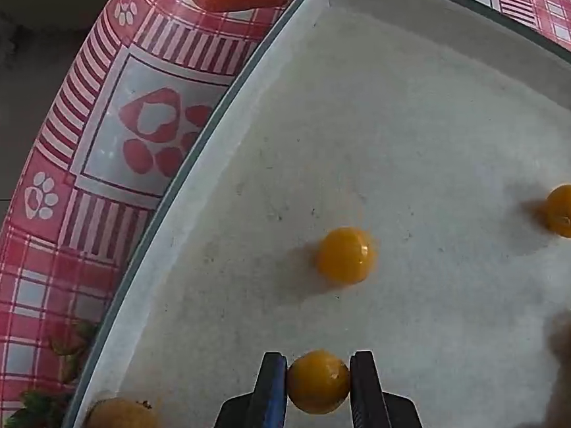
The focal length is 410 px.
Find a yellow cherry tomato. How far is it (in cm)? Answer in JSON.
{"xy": [319, 381], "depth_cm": 11.5}
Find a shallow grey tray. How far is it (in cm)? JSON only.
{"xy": [309, 8], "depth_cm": 17.0}
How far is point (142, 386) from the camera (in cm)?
14.5
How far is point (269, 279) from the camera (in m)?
0.157
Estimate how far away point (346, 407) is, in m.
0.147
